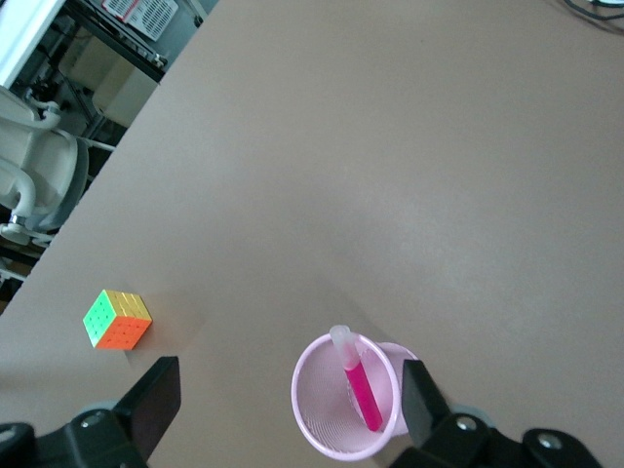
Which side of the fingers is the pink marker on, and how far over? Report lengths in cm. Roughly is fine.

right by 3 centimeters

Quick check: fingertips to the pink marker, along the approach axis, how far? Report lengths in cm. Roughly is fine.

11 centimeters

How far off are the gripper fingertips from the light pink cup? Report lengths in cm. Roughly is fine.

19 centimeters

